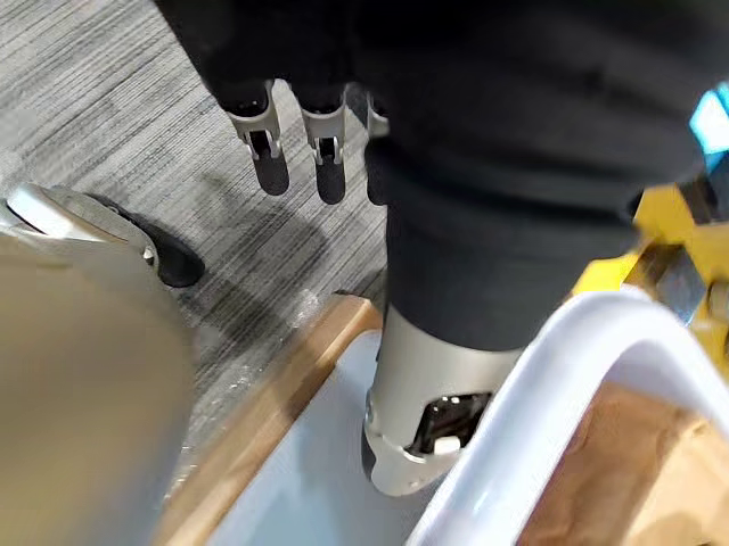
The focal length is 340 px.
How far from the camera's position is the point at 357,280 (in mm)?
604

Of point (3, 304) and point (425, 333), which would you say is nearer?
point (425, 333)

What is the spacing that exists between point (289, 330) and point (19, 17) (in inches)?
23.83

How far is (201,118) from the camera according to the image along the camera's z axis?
54.8 cm

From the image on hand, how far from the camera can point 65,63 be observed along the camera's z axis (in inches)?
19.78

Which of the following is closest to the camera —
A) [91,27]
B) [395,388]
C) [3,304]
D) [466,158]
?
[466,158]

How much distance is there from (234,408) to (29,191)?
38.1 cm

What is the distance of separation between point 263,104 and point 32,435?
0.494 feet

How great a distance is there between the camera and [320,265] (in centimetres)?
58.5

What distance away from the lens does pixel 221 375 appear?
524mm

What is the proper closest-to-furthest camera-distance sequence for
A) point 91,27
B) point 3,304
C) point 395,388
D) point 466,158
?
point 466,158, point 395,388, point 3,304, point 91,27

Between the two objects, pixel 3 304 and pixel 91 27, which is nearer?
pixel 3 304

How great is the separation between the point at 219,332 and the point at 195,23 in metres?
0.513

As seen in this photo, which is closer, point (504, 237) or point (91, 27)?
point (504, 237)

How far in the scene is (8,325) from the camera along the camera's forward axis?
130mm

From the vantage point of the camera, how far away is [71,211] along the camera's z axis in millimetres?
248

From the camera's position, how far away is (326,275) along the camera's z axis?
58.8cm

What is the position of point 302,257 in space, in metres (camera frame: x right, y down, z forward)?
(-0.121, -0.042, 0.577)

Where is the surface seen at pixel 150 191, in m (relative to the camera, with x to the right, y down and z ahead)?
(-0.337, -0.137, 0.521)

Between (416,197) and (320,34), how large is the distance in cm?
3.8

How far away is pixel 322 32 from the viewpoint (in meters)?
0.068

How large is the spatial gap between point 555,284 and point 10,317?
188mm

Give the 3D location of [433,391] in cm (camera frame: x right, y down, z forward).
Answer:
(1.4, 2.7, 8.4)
